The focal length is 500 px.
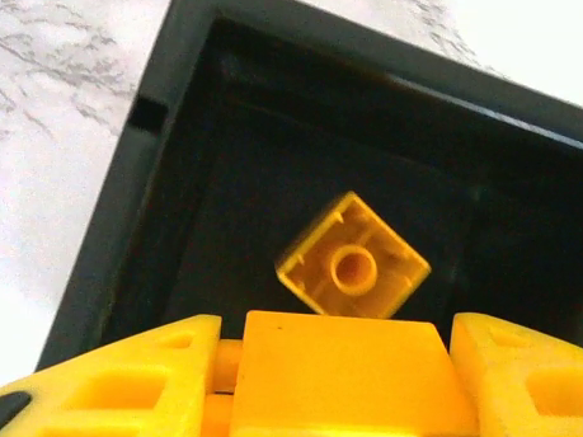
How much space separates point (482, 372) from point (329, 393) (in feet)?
0.07

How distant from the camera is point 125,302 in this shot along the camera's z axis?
0.12 meters

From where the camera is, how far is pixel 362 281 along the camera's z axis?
0.466 feet

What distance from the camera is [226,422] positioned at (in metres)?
0.07

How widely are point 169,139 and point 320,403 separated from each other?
6.3 cm

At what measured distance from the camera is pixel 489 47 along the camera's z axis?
189 millimetres

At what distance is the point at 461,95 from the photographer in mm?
110

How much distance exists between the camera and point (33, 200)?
0.18 m

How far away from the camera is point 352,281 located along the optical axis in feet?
0.47

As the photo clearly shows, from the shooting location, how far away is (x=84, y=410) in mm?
64

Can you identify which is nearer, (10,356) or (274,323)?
(274,323)

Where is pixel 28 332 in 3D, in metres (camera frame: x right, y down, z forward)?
(-0.090, 0.039, 0.181)

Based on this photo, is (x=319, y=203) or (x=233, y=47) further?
(x=319, y=203)

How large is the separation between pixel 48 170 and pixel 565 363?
17.2cm

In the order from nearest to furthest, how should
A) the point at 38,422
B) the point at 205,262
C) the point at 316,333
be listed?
the point at 38,422 < the point at 316,333 < the point at 205,262

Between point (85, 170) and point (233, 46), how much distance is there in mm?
88

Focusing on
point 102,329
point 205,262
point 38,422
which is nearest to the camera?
point 38,422

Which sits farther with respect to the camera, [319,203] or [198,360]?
[319,203]

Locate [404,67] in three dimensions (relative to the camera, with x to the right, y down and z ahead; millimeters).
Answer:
(25, -34, 109)

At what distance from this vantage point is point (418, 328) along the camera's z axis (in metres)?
0.08

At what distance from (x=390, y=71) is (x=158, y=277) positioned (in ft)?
0.29

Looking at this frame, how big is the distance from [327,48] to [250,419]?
0.08m

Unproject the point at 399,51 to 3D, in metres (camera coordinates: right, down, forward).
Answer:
(0.024, -0.038, 0.108)
